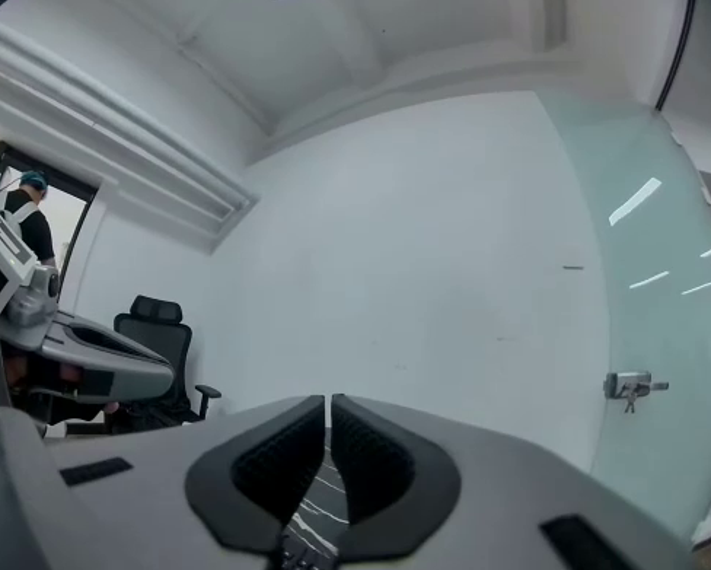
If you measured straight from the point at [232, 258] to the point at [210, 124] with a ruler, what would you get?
145.1 centimetres

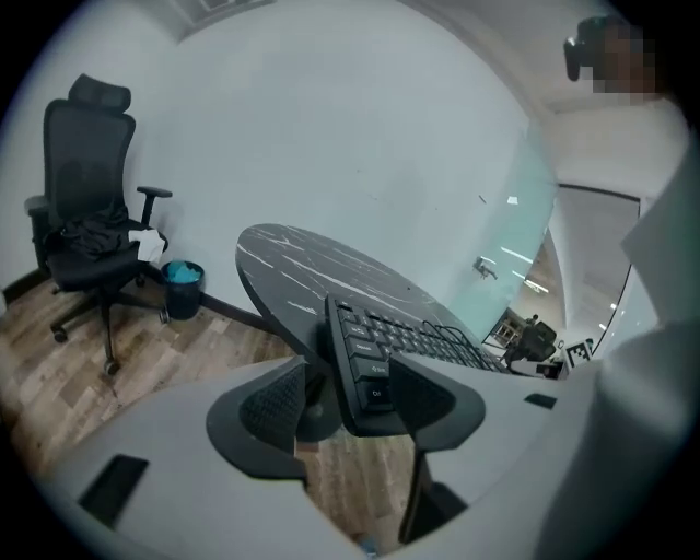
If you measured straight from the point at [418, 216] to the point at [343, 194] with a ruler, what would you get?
42.0 centimetres

